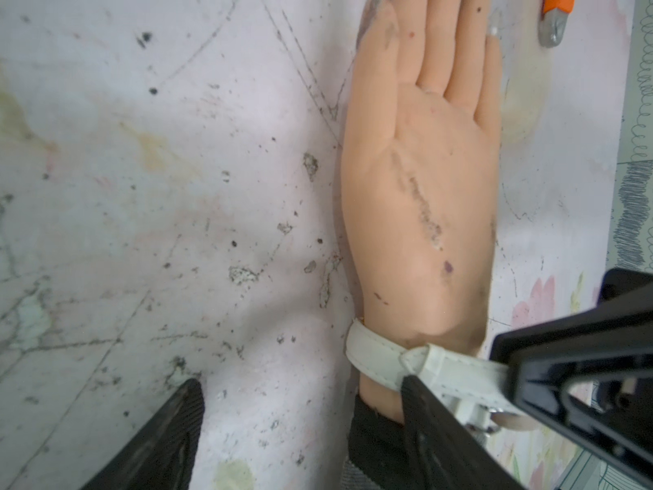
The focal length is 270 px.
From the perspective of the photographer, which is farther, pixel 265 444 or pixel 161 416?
pixel 265 444

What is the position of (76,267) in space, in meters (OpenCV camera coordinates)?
(-0.069, 0.006, 0.069)

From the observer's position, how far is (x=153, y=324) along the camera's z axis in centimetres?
8.3

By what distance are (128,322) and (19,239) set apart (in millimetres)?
33

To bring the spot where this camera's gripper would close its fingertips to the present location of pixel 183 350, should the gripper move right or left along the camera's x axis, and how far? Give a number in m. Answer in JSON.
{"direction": "left", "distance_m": 0.039}

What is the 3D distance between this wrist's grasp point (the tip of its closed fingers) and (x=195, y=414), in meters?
0.035

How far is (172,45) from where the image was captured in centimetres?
7.8

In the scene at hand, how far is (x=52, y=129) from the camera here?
63 millimetres

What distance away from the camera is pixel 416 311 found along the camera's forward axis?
0.320ft

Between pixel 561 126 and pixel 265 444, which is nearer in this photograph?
pixel 265 444

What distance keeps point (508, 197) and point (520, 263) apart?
0.061m

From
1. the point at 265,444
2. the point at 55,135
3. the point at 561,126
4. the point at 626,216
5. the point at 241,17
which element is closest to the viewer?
the point at 55,135

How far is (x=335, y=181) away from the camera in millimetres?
121

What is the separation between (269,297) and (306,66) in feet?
0.284

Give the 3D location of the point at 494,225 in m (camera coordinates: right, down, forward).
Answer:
(0.069, -0.008, 0.121)

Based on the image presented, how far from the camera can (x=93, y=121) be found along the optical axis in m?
0.068

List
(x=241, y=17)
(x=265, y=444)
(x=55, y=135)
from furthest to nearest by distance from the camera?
(x=265, y=444) > (x=241, y=17) > (x=55, y=135)

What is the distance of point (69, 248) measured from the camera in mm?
68

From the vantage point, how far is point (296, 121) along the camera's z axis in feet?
0.349

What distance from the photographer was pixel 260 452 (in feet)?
0.364

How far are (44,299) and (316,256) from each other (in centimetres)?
8.8

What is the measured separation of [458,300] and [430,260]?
0.063ft

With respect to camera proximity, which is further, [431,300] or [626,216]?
[626,216]

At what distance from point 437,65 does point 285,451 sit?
0.537ft

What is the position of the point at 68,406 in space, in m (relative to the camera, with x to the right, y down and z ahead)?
(-0.073, 0.043, 0.071)

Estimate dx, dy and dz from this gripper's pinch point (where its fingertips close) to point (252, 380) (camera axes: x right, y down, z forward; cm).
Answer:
(-2.0, 0.1, 1.0)

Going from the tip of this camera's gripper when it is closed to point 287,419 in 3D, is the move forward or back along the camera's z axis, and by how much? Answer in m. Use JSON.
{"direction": "forward", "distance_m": 0.022}
